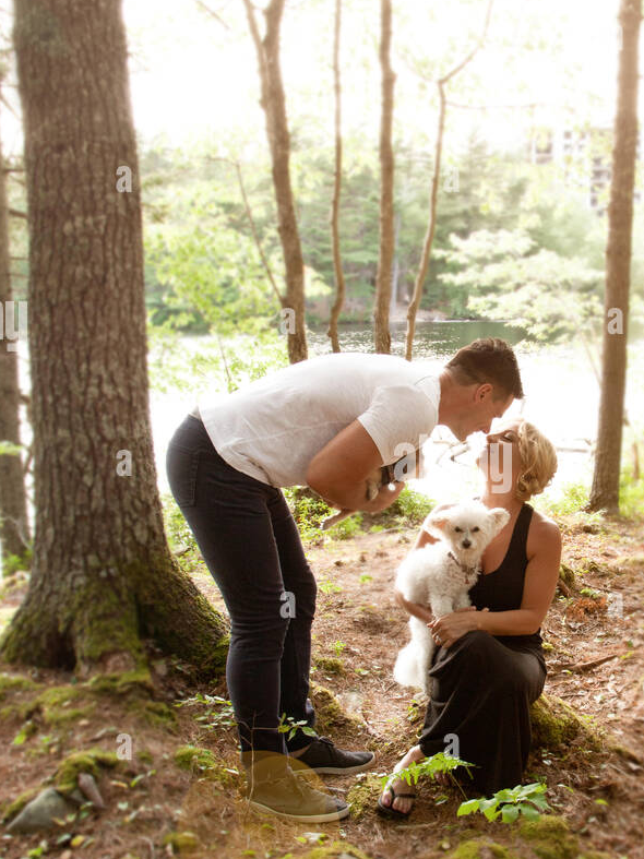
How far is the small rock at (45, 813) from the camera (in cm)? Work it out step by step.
Opposite edges: (9, 833), (56, 790)
True size ≈ 23.5 cm
Size in pixels = √((56 - 9)² + (833 - 790)²) = 64 px
Focal length ≈ 940 px
Depth = focal length × true size / size in pixels = 940 × 23.5 / 64 = 345.2 cm
